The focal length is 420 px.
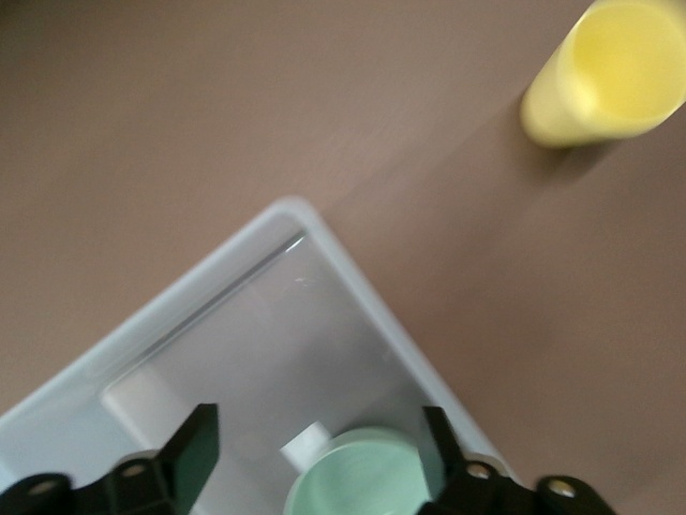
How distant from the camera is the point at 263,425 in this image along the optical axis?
0.333 metres

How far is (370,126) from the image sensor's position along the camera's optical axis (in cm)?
31.2

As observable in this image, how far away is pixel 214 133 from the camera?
315 millimetres

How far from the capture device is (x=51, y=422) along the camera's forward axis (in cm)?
33.4

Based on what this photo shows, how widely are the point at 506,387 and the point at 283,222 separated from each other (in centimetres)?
21.7

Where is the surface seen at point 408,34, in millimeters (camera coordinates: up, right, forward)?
(168, 46, 305)

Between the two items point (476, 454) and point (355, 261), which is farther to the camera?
point (355, 261)

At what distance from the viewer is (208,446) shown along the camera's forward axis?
144 mm

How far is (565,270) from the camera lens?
31.8cm

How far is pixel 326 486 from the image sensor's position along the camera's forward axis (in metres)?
0.332

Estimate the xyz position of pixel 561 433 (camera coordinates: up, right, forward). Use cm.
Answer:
(-13.7, 17.1, 32.9)

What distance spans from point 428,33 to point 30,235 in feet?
1.132

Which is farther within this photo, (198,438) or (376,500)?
(376,500)

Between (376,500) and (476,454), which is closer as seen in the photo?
(476,454)

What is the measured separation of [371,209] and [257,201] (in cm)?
8.7

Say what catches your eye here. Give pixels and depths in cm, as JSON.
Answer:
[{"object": "white label", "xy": [306, 443], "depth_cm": 33.4}, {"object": "bowl", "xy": [358, 476], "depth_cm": 33.2}]

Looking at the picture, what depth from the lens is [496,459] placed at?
0.327 metres

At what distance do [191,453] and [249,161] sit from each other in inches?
9.21
